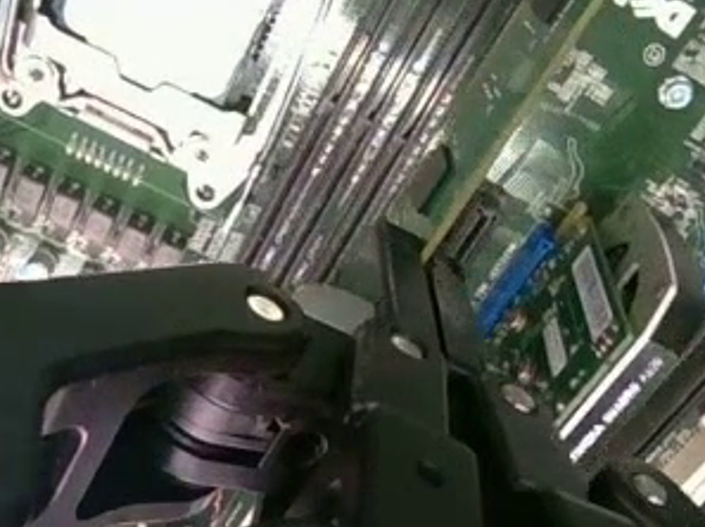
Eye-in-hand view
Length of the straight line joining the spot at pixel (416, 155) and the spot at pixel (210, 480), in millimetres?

About 154 millimetres.

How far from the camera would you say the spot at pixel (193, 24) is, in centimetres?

Somewhere near 22.9 centimetres.

